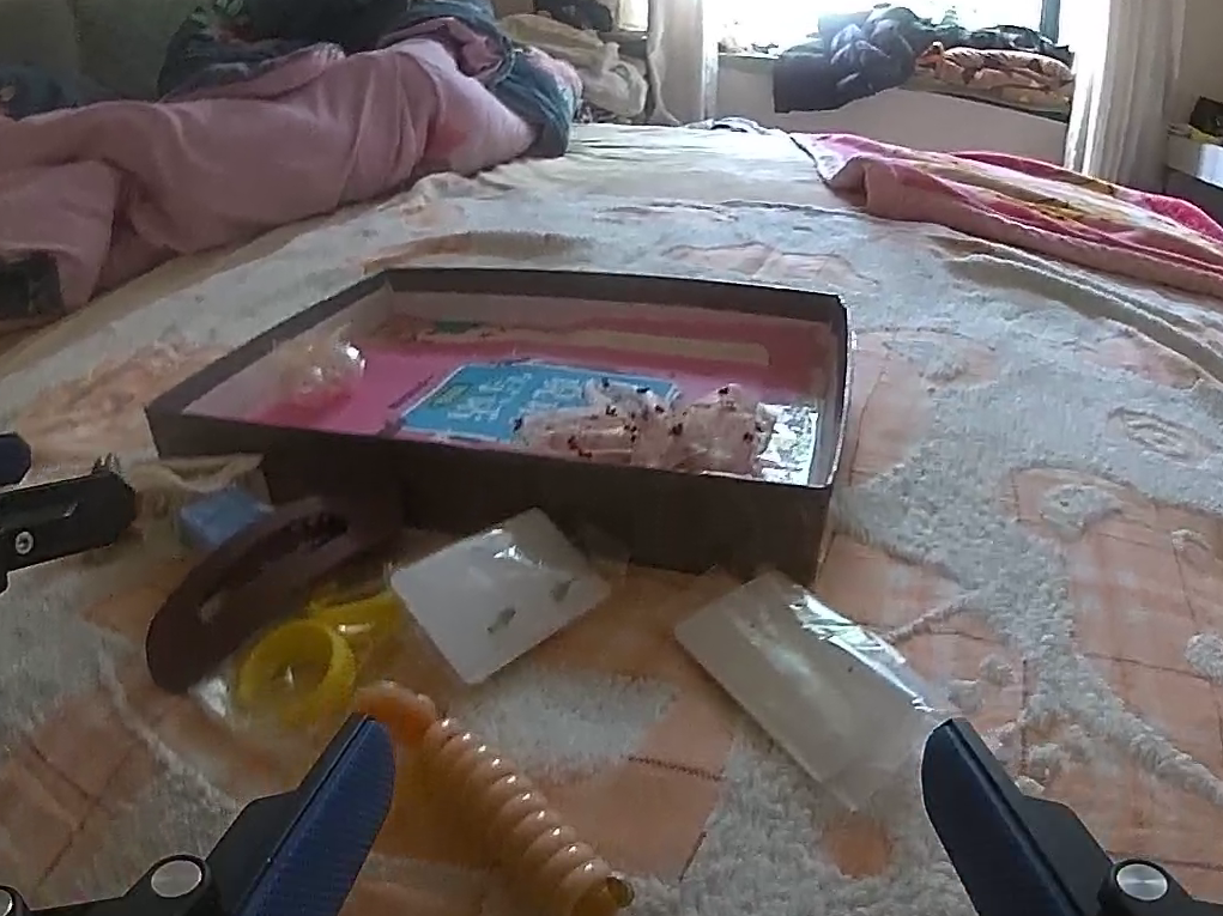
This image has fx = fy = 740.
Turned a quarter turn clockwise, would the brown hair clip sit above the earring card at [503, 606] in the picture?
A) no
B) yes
B

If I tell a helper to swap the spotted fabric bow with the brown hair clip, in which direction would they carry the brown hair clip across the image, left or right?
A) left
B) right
B

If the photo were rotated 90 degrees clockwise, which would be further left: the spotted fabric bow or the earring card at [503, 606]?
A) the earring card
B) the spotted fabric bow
A

